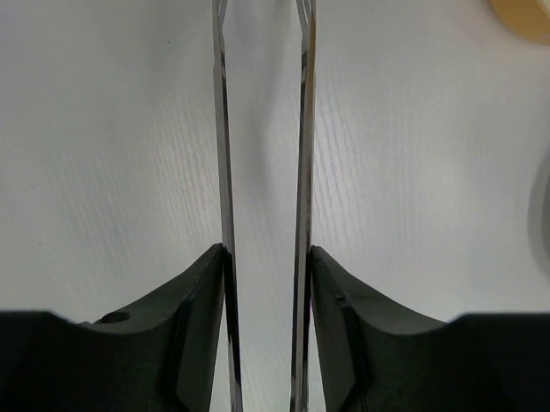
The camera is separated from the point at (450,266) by 10 inches.
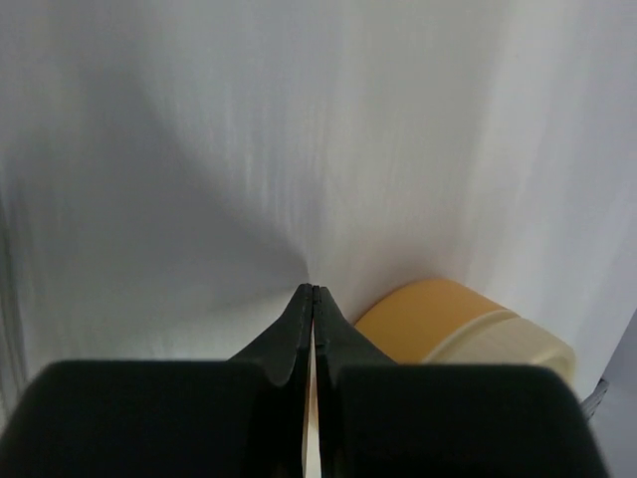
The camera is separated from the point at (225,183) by 5 inches.
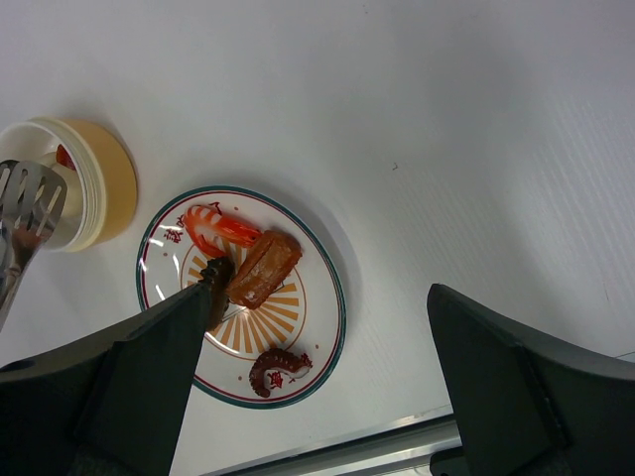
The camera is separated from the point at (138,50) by 13 inches.
